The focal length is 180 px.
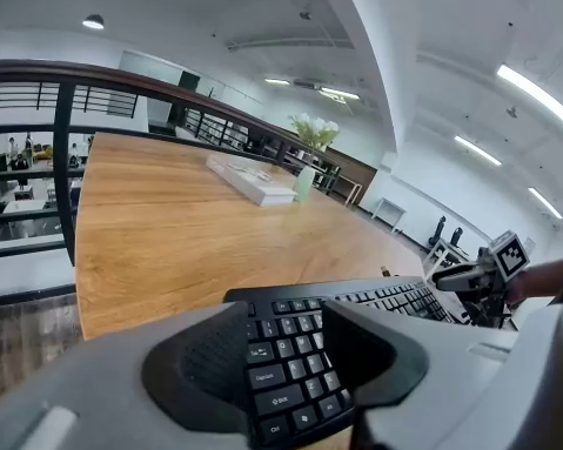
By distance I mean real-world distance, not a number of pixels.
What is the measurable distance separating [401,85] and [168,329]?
3688 millimetres

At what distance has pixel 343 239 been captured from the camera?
49.1cm

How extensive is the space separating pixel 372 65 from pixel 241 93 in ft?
18.549

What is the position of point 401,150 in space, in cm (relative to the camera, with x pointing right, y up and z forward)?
(336.5, 207.5, 414.3)

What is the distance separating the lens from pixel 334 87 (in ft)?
13.250

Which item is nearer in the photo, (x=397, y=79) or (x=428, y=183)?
(x=397, y=79)

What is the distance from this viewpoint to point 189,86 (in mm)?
4359

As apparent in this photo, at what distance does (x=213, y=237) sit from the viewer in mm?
266

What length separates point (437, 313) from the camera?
265mm

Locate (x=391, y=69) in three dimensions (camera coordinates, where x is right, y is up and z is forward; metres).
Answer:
(1.426, 2.024, 1.590)

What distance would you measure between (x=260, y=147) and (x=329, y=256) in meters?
3.306

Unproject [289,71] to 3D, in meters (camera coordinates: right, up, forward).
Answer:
(0.208, 4.740, 4.374)

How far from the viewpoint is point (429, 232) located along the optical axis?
4.036 metres

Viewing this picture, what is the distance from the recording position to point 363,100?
13.220 feet

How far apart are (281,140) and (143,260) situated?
1215mm

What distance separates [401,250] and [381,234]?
0.405 ft

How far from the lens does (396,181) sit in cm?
437.5

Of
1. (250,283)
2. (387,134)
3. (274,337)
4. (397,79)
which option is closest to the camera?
(274,337)

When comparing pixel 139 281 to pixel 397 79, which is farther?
pixel 397 79

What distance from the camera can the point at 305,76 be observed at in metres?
4.397

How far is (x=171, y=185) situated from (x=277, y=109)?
6837 millimetres

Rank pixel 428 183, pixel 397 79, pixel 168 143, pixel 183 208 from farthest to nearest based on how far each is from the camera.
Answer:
pixel 428 183 > pixel 397 79 > pixel 168 143 > pixel 183 208

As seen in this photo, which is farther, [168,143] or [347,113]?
[347,113]
